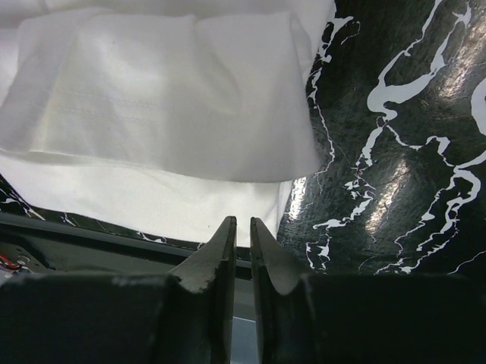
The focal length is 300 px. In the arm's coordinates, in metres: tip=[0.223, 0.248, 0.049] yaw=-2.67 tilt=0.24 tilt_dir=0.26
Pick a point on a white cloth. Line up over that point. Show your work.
White cloth: at (153, 83)
Going straight down, the gripper lands at: (259, 166)
Gap right in the picture ≈ -0.028 m
Gap up in the picture ≈ 0.074 m
Picture right, in the arm's axes = (cos(yaw), sin(yaw)) = (cos(-2.67), sin(-2.67)) = (-0.891, -0.454)
Picture up, in the arm's axes = (-sin(yaw), cos(yaw)) = (0.454, -0.891)
Move = gap right × picture right + gap up × picture up = -0.028 × (-0.891, -0.454) + 0.074 × (0.454, -0.891) = (0.059, -0.053) m
New position = tip + move = (0.223, 0.248) + (0.059, -0.053) = (0.282, 0.195) m
Distance to move = √(0.059² + (-0.053)²) = 0.079 m
Lined up before the move (within 0.02 m)? 0.079 ≥ 0.02, so no
